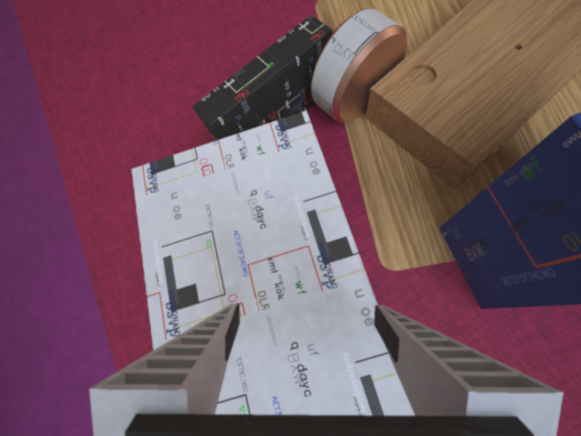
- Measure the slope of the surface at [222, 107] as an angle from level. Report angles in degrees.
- 0°
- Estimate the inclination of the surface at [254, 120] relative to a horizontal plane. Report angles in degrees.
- 90°
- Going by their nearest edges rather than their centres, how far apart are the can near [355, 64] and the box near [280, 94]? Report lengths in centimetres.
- 1 cm
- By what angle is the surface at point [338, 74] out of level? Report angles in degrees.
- 49°
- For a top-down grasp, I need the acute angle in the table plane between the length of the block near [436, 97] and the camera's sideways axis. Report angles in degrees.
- 41°
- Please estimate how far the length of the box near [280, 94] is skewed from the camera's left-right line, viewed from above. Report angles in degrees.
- 40°
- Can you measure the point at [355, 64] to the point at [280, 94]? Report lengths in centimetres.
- 7 cm
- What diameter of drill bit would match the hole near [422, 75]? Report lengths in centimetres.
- 2 cm
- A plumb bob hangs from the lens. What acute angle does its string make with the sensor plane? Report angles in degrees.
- 71°
